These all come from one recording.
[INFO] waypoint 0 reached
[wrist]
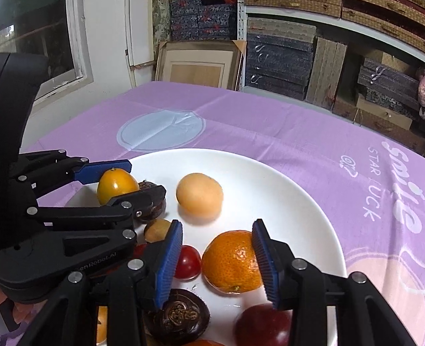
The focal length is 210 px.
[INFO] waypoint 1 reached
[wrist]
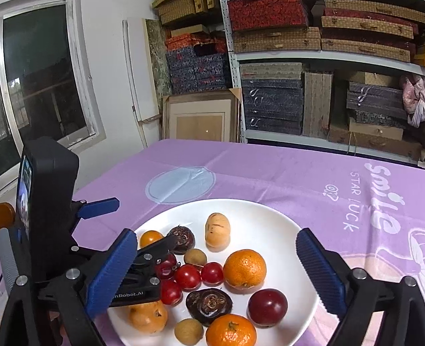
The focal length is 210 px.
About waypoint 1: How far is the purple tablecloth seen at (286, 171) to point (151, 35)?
about 1.537 metres
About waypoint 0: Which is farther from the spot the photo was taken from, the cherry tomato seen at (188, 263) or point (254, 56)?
point (254, 56)
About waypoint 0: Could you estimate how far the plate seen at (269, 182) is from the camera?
about 0.200 metres
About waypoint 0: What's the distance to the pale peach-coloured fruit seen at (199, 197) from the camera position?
about 0.177 metres
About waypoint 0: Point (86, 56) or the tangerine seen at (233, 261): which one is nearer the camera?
the tangerine seen at (233, 261)
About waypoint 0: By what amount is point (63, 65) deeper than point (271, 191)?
about 0.725 metres
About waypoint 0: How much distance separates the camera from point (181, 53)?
about 1.195 metres
